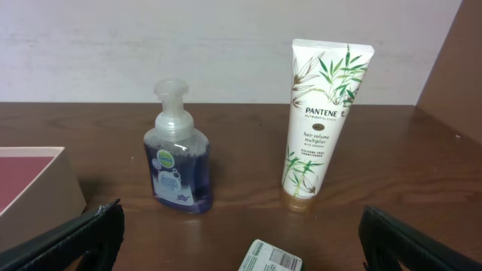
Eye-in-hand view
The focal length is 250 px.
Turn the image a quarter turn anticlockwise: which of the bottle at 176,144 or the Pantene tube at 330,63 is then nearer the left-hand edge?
the Pantene tube
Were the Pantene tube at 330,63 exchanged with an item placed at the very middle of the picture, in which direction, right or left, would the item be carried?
right
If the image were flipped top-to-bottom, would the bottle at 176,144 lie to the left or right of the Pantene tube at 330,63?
left
